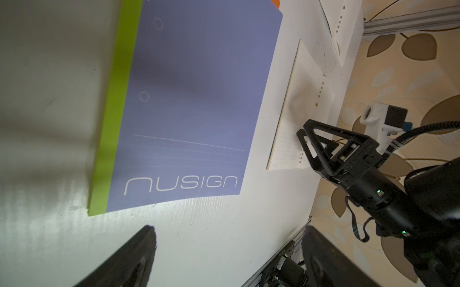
Laterally, the purple cover near (205,44) lies away from the gripper tips by 0.022 m left.
Your fingertips get to the green cover near (128,42) if you move the hand 0.065 m left, 0.096 m up and 0.058 m forward.
The fingertips would come level with the purple cover near (205,44) after a forward move of 0.102 m.
